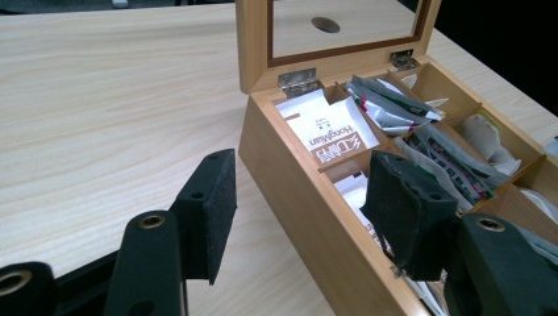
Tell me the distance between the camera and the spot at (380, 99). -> About 241 mm
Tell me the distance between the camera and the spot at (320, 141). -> About 214 mm
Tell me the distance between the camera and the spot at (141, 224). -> About 67 mm
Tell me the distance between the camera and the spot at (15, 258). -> About 182 mm
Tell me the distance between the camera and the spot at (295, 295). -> About 205 mm
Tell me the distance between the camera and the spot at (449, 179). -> About 195 mm
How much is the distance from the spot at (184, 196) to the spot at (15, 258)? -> About 189 mm
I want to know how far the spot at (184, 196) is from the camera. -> About 73 mm
